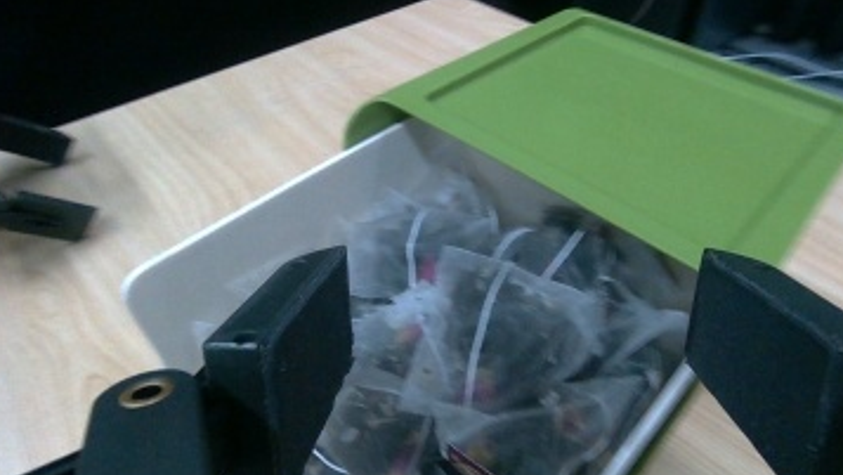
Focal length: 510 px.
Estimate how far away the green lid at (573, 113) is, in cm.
17.6
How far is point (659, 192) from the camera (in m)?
0.156
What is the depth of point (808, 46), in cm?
181.4
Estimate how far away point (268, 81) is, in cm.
45.3
